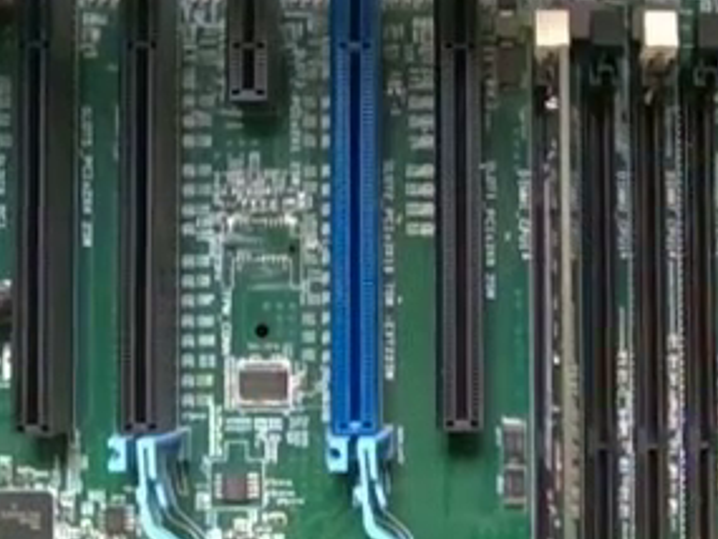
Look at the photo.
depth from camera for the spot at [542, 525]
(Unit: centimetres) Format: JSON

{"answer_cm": 19.7}

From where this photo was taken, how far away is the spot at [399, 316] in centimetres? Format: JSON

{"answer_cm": 20.3}

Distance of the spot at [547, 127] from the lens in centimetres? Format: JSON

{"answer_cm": 20.0}

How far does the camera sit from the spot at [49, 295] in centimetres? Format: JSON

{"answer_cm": 20.5}

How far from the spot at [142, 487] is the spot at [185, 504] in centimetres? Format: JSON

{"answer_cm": 1.6}

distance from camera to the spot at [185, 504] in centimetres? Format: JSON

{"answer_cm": 20.5}

